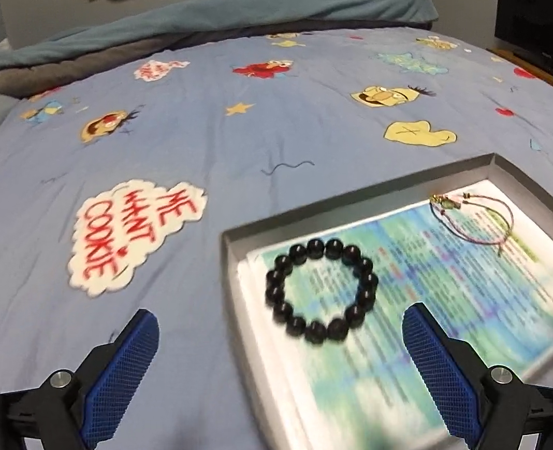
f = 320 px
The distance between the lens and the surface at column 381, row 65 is 60 cm.
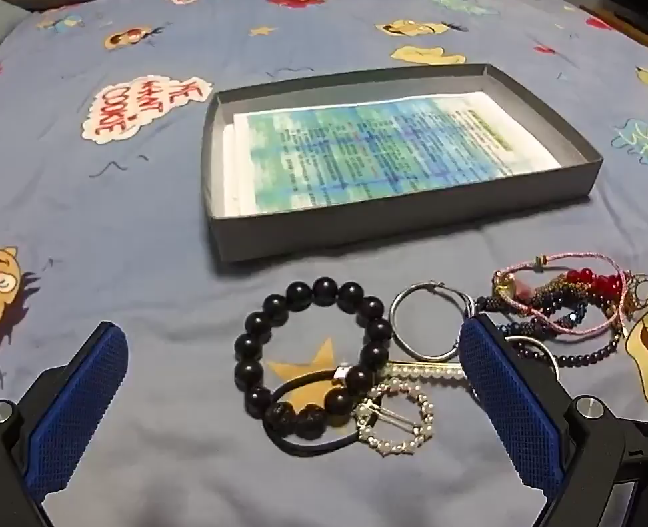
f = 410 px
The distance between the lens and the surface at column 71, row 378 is 7 cm.
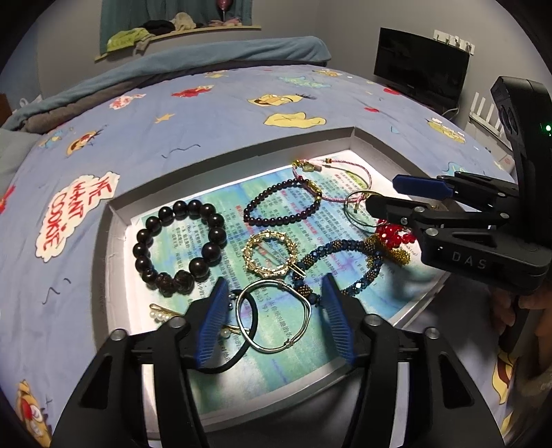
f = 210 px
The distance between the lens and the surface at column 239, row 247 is 16 cm.
